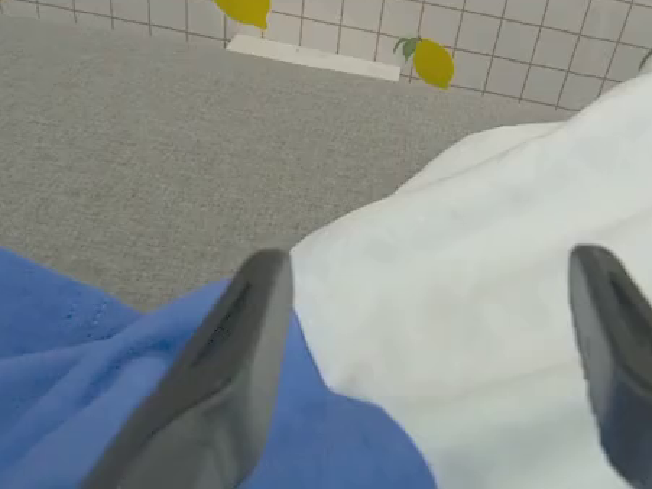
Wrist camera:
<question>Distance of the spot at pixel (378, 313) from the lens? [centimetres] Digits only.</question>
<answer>24.6</answer>
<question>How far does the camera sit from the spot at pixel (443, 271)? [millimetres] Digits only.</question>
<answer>261</answer>
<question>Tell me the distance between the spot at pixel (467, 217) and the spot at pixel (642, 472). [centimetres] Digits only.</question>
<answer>19.2</answer>
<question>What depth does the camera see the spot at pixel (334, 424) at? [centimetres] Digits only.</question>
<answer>19.8</answer>
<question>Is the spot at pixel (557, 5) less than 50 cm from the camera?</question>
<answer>Nope.</answer>
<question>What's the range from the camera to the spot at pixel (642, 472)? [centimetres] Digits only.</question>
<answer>8.6</answer>
